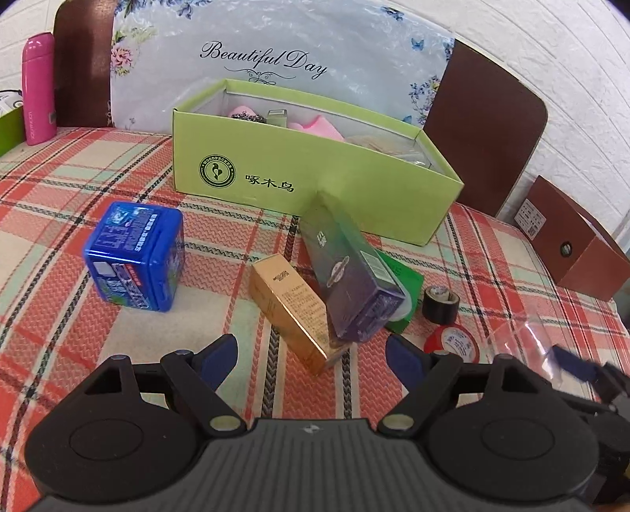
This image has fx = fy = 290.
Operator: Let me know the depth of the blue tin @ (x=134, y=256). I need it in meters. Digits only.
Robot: 0.146
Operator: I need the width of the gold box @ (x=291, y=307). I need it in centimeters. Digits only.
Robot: 3.7
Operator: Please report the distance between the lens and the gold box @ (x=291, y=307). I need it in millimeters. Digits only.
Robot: 179
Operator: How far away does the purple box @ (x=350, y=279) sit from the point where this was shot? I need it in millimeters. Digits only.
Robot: 172
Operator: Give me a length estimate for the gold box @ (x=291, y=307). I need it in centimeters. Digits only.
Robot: 8.4
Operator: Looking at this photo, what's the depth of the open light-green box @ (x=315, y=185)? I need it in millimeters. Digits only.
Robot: 264
